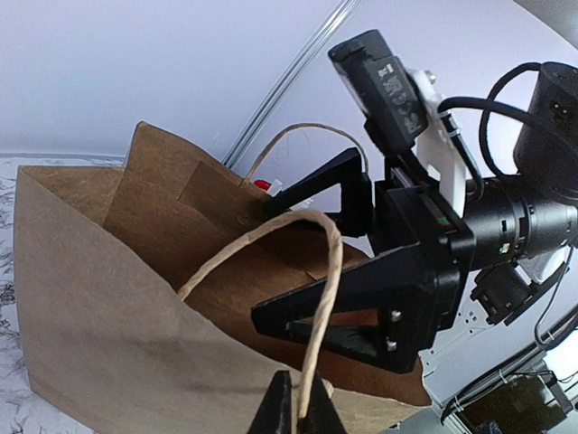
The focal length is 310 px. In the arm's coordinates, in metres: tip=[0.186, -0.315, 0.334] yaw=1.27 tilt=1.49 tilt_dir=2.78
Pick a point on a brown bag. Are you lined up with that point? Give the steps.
Brown bag: at (129, 359)
Spot straight below the gripper: (210, 431)
Error right in the image ≈ -0.050 m
Error up in the image ≈ 0.013 m
Image right, in the arm's axes = (cos(yaw), sin(yaw)) = (cos(1.27), sin(1.27)) = (0.296, 0.955)
Image up, in the arm's axes = (-sin(yaw), cos(yaw)) = (-0.955, 0.296)
Move = error right * image right + error up * image up = -0.050 * (0.296, 0.955) + 0.013 * (-0.955, 0.296) = (-0.027, -0.044) m
Goal = tip + move = (0.186, -0.315) + (-0.027, -0.044) = (0.159, -0.359) m
Distance to move = sqrt((-0.027)^2 + (-0.044)^2) = 0.052 m
Lined up (within 0.02 m)? 0.052 >= 0.02, so no
